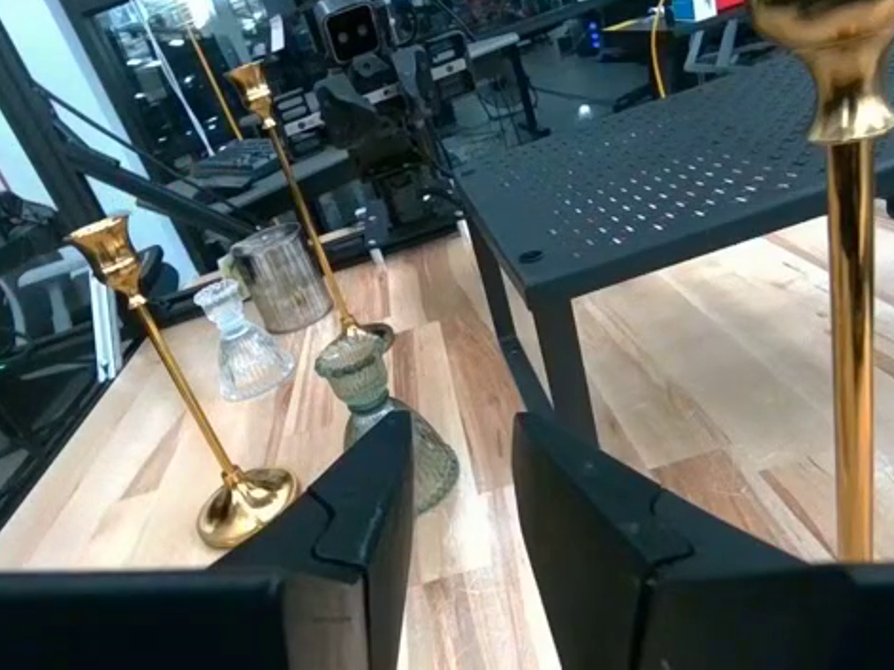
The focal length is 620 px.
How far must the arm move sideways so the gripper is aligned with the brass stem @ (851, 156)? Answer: Right 0.057 m.
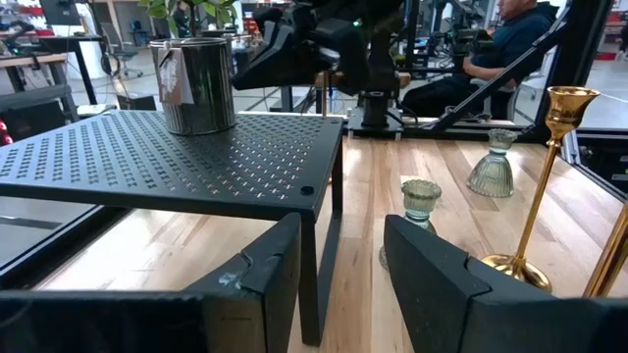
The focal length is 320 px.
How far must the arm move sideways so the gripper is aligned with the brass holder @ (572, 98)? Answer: Right 0.175 m.
